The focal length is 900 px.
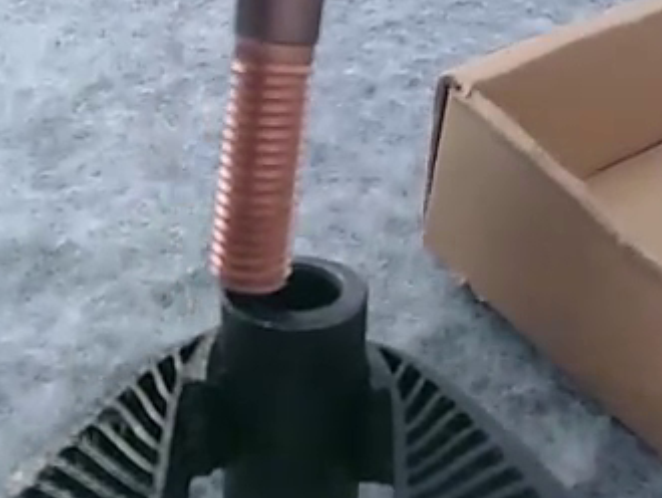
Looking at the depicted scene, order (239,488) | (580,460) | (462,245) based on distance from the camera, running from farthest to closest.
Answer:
1. (462,245)
2. (580,460)
3. (239,488)

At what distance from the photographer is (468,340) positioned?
0.176 meters

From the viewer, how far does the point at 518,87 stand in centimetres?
17.3

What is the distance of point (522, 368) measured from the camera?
0.559 ft

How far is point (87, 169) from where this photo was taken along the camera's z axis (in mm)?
216

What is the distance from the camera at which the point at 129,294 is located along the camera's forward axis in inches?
7.23

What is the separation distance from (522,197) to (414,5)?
153mm

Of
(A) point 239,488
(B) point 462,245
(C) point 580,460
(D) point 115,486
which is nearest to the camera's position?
(D) point 115,486

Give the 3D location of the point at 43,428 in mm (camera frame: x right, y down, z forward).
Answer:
(-49, 30, 158)

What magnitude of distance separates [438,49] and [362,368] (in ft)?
0.568

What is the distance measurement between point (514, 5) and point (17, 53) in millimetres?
156

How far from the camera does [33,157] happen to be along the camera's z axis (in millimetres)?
220

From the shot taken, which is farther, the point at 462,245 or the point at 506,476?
the point at 462,245

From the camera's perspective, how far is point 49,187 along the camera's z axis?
21.0cm

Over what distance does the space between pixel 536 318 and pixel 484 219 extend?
20 millimetres

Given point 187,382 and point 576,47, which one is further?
point 576,47

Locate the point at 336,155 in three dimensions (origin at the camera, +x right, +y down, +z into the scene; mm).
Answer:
(1, -23, 223)

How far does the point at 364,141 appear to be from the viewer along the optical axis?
22.7 cm

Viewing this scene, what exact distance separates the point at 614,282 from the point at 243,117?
73 mm

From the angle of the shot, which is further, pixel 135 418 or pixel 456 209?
pixel 456 209

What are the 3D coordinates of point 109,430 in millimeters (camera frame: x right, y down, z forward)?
(-24, 20, 101)

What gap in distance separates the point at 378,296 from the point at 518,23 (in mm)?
136

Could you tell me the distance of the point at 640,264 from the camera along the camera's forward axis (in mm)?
135
